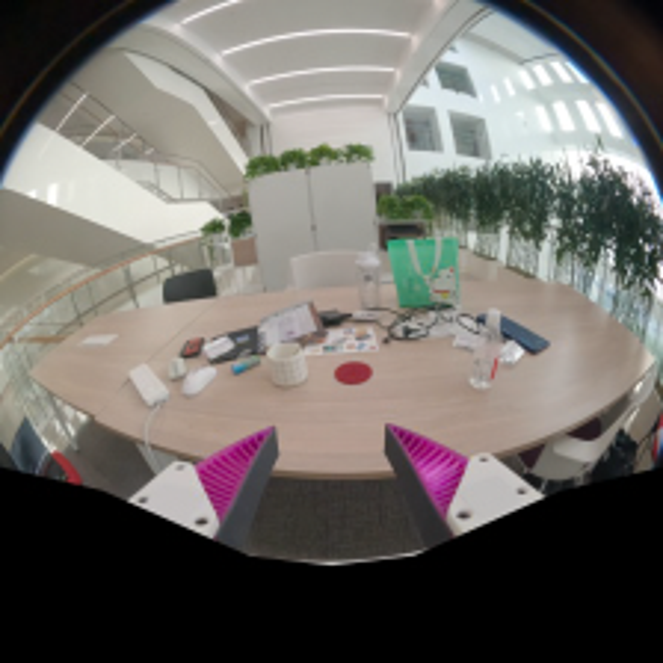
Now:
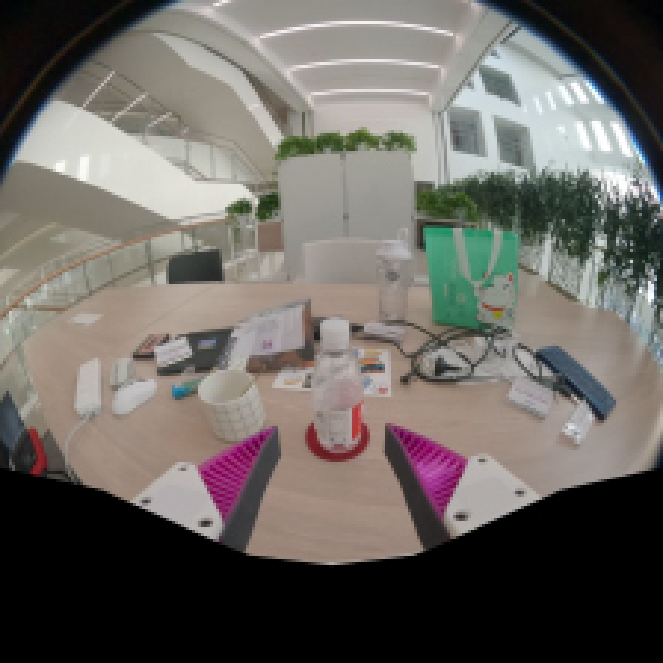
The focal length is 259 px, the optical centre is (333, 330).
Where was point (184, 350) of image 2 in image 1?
[228, 344]
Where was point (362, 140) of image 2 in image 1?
[324, 155]
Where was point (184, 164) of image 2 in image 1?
[154, 187]
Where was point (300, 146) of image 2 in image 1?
[267, 165]
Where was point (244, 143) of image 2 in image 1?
[208, 162]
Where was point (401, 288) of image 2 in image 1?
[374, 286]
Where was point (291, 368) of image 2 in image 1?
[311, 343]
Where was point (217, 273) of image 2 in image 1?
[211, 290]
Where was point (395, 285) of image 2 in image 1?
[370, 284]
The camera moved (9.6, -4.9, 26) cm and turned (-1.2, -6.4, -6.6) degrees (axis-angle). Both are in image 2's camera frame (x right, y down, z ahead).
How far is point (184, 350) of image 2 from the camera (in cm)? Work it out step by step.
Match in image 1: (228, 344)
Lens distortion: too large to triangulate
Estimated depth ≈ 50.8 cm
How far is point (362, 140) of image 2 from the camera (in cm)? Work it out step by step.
Match in image 1: (324, 155)
Lens distortion: too large to triangulate
Estimated depth ≈ 227.0 cm
